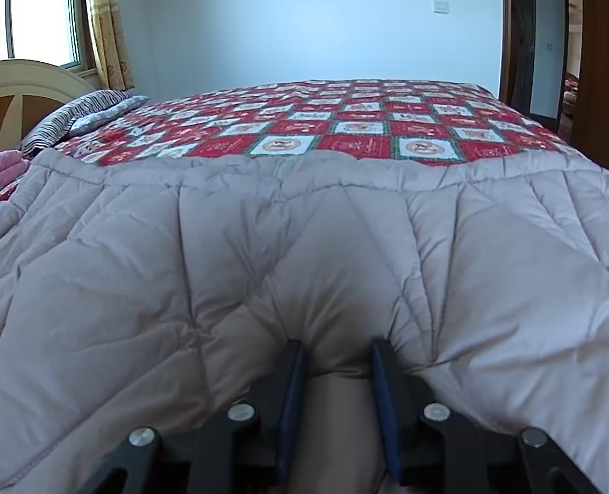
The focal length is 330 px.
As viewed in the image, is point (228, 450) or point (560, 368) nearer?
point (228, 450)

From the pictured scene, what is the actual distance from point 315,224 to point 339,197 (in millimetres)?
24

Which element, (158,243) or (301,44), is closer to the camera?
(158,243)

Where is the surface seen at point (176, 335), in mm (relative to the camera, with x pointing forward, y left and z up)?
(124, 53, -35)

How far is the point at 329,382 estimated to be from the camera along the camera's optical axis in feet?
0.36

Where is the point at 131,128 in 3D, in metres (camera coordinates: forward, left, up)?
(0.778, 0.478, 0.328)

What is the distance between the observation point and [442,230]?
0.15 meters

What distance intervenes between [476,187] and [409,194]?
0.04 metres

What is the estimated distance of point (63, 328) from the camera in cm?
11.4

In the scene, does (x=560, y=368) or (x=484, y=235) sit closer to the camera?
(x=560, y=368)

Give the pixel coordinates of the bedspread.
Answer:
(344,115)

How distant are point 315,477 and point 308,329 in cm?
5.7

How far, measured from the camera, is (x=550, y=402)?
0.08 m

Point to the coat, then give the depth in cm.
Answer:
(128, 288), 13.6 cm

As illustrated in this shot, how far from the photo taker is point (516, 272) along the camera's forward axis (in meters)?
0.11

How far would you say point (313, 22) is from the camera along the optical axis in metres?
1.72

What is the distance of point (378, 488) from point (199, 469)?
0.180 feet

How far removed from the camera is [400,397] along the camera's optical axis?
79 mm

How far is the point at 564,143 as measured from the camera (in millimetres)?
456
